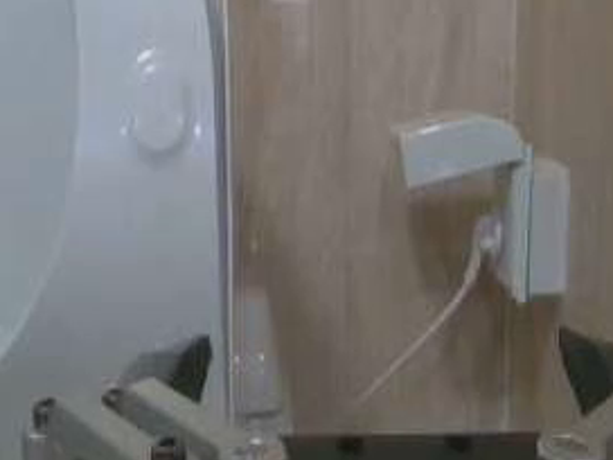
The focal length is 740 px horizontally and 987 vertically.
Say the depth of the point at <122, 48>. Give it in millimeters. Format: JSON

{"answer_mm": 418}

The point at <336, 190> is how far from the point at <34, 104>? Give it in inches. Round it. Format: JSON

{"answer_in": 13}

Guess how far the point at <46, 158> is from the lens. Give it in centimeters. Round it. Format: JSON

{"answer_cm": 48}

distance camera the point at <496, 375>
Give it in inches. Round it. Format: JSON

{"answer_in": 29}

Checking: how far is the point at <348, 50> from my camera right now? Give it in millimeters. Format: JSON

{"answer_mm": 720}

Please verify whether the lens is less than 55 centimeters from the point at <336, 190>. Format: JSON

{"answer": false}

